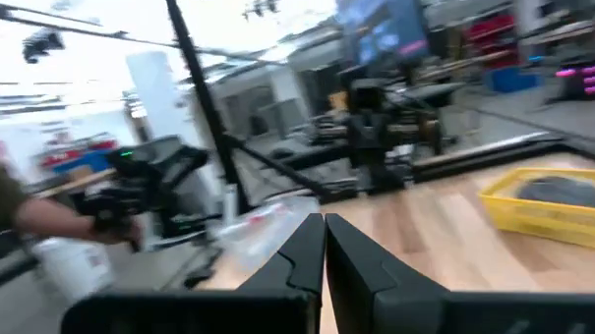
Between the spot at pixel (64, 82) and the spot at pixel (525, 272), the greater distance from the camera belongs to the spot at pixel (64, 82).
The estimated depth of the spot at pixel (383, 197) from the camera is 0.71 m.
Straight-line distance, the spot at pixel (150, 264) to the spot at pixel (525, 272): 3.03 m.
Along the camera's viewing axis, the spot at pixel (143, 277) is 2.63 m out.
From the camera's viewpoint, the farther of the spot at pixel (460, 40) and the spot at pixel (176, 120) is the spot at pixel (460, 40).
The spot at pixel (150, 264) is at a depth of 2.84 m.
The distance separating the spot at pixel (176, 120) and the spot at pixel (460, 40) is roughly 4.11 m.
